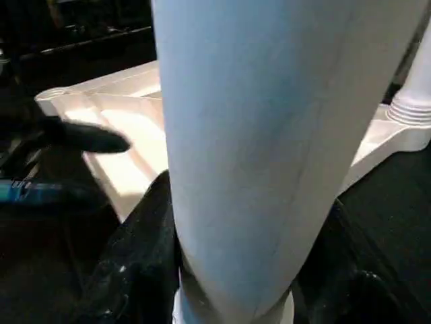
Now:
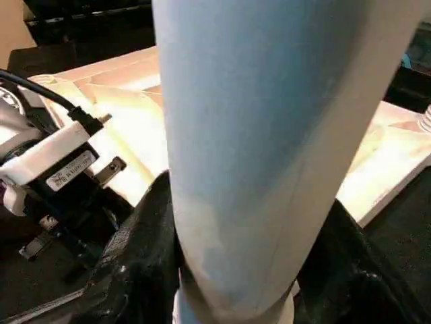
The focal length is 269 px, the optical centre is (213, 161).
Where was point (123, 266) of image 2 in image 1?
on the gripper
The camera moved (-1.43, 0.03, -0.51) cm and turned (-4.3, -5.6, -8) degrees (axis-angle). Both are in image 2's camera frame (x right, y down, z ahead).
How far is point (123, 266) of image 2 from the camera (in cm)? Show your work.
Same point in image 1: it moves with the camera, so can't triangulate
Depth by eye ≈ 5.8 cm
